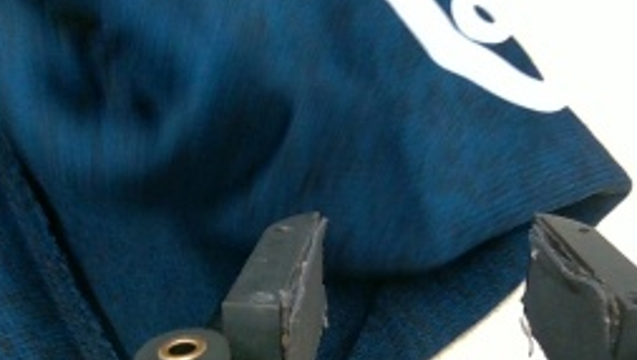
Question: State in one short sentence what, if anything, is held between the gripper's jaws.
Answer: The gripper doesn't appear to be holding anything, though there is dark blue fabric right by its jaws.

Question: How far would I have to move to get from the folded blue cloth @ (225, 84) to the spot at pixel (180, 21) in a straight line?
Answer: ~1.2 inches

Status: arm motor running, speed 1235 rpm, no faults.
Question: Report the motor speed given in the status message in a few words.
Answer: 1235 rpm

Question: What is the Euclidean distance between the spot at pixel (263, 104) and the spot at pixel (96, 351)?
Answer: ~3.6 inches

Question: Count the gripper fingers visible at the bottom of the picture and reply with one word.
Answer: Two

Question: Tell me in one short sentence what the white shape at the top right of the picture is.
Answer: It looks like a curved white print or marking on the fabric.

